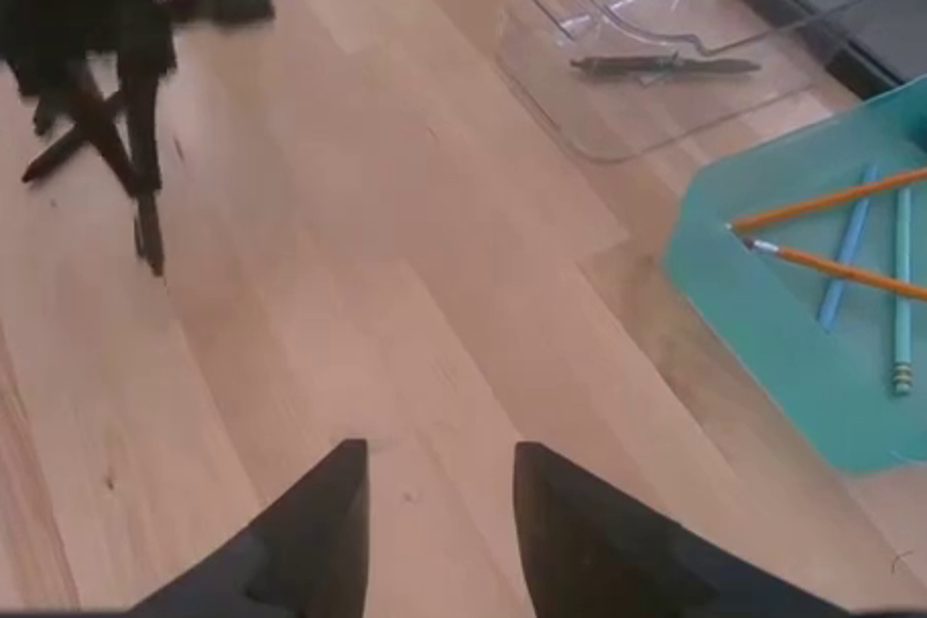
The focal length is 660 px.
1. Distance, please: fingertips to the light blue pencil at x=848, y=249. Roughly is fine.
43 cm.
